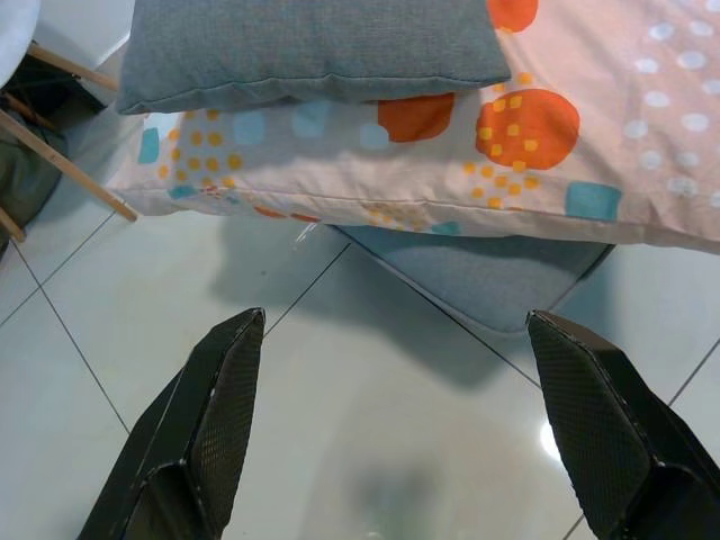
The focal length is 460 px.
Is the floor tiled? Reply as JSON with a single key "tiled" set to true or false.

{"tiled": true}

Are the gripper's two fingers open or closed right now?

The two fingers are open, with a wide gap between them.

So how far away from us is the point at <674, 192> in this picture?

about 29.9 cm

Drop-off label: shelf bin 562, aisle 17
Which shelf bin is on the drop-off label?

The label says shelf bin 562.

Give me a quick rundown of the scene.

The camera looks down at a glossy pale tiled floor, with two black gripper fingers at the bottom of the frame. Across the top is pale pink fabric with orange, yellow, teal and white shapes, with a grey-blue cushion on it and a flat grey-blue item partly under it. Some slim wooden legs and a dark object are at the left.

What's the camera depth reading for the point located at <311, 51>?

about 30.5 cm

